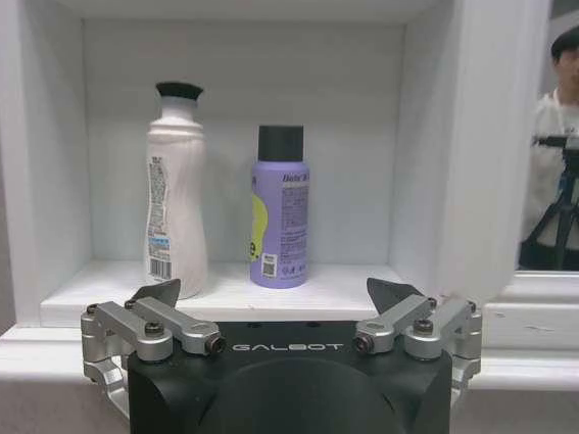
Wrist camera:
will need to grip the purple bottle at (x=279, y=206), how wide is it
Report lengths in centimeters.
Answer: 4.1 centimeters
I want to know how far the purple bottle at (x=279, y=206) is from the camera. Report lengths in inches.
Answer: 11.5 inches
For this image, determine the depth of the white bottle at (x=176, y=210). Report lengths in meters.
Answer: 0.269 meters
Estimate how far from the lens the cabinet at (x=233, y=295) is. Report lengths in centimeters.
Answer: 28.9 centimeters
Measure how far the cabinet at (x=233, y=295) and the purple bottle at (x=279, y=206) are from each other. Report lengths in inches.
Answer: 2.8 inches
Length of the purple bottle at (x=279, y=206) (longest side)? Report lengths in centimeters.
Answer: 12.0 centimeters
